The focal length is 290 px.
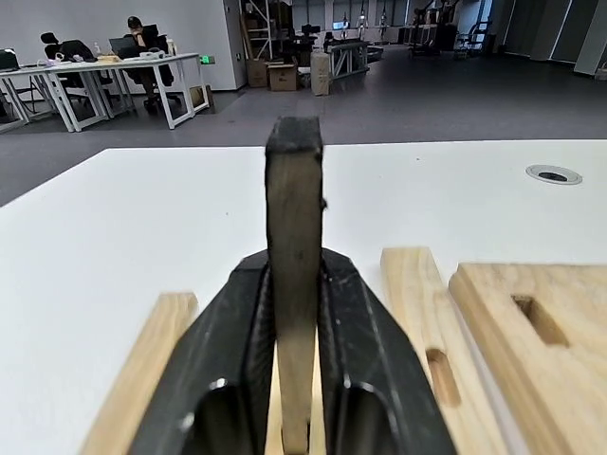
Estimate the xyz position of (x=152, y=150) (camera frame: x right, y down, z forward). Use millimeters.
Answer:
(-265, -162, 508)

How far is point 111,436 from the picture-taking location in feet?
0.454

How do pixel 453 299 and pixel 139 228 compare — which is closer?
pixel 453 299

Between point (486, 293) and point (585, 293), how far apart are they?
0.059 metres

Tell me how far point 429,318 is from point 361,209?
0.167m

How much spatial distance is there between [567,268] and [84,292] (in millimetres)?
360

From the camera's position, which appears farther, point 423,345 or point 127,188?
point 127,188

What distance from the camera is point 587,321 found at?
157 mm

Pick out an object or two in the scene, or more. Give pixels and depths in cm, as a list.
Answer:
- wooden slat (294, 237): 6.9 cm

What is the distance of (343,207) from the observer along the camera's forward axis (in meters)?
0.324

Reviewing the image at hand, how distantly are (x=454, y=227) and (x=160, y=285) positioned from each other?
0.274 metres

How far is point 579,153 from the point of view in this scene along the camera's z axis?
40.6 cm

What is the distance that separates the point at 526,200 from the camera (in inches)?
12.43

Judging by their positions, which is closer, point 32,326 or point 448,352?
point 448,352

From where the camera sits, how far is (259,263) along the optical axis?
0.081 meters

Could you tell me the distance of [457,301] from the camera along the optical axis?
0.200 metres

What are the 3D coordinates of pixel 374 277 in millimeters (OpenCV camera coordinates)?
(58, 29, 232)

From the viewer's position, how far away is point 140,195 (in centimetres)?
37.4
